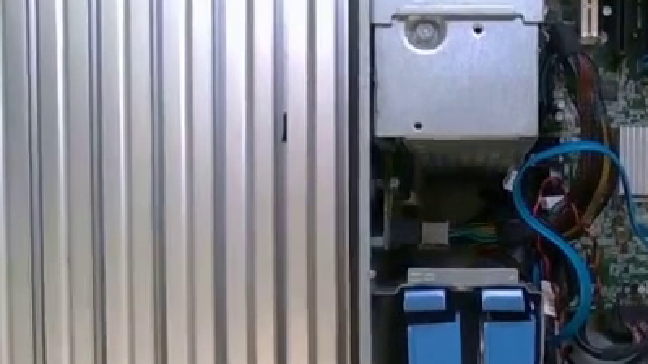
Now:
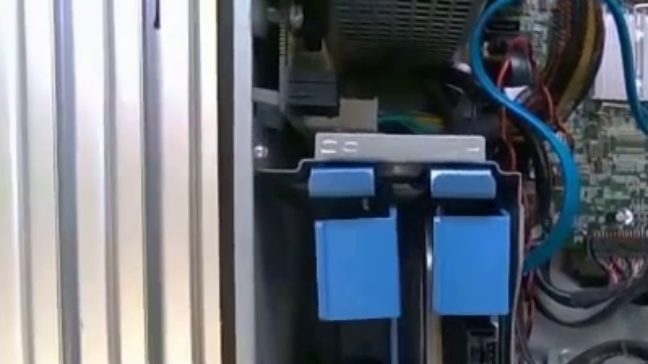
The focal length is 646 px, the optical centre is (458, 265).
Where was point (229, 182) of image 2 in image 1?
[355, 305]
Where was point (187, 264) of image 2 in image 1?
[305, 323]
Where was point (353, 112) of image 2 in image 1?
[431, 232]
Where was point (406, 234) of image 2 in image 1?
[467, 328]
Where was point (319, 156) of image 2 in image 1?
[409, 283]
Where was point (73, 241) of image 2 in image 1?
[224, 306]
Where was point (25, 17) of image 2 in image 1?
[192, 142]
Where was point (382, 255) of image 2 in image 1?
[450, 347]
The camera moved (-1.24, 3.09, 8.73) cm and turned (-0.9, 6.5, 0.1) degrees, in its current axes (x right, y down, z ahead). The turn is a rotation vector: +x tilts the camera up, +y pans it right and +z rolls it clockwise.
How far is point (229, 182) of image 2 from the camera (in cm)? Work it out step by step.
Same point in image 1: (355, 305)
Lens distortion: small
Corrected for the turn = (355, 305) rotated by (0.9, -6.5, -0.1) degrees = (278, 296)
Shift in y = 296 - 182 = 114 px
Pixels from centre = 296 - 265 = 31 px
Depth = (focal length * move down - pixels from centre * move ahead) / shift = (646 * 3.09 - 31 * 8.73) / 114 = (1996.14 - 270.63) / 114 = 1725.51 / 114 = 15.1 cm
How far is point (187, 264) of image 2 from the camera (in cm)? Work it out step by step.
Same point in image 1: (305, 323)
Lens distortion: small
Corrected for the turn = (305, 323) rotated by (0.9, -6.5, -0.1) degrees = (225, 315)
Shift in y = 315 - 264 = 51 px
Pixels from centre = 315 - 265 = 50 px
Depth = (focal length * move down - pixels from centre * move ahead) / shift = (646 * 3.09 - 50 * 8.73) / 51 = (1996.14 - 436.5) / 51 = 1559.64 / 51 = 30.6 cm
